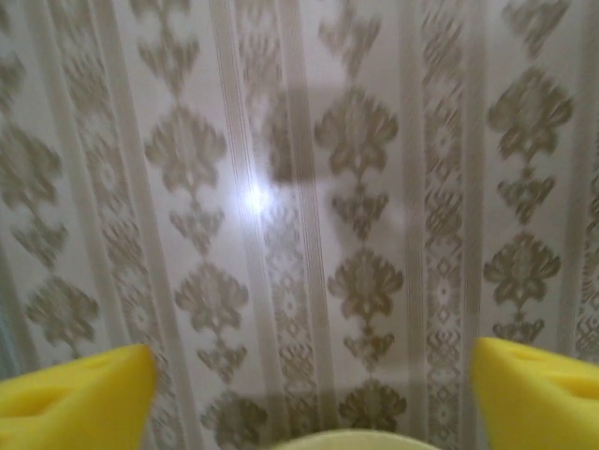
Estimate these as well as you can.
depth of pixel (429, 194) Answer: About 31.0 centimetres.
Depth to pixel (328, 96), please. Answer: 29.1 centimetres.
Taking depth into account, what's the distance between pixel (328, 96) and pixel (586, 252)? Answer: Straight line: 26.6 centimetres.
